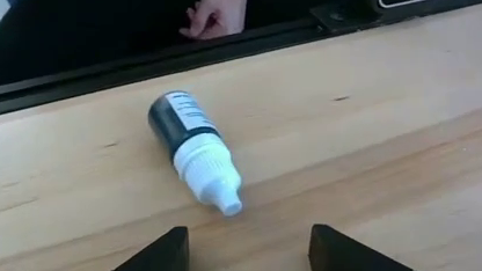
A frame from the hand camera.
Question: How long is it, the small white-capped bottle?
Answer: 5 cm

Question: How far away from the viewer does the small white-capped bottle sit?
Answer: 11 cm

